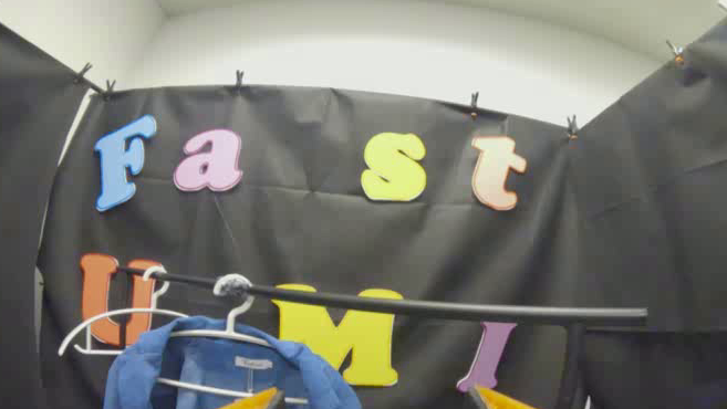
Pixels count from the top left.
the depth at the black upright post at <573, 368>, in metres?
About 0.229 m
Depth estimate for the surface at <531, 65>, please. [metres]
About 1.501 m
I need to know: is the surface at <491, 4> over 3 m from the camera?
No
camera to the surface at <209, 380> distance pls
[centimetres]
About 42.3 cm
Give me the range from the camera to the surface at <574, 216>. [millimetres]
About 1031 mm
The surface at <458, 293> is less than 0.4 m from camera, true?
No
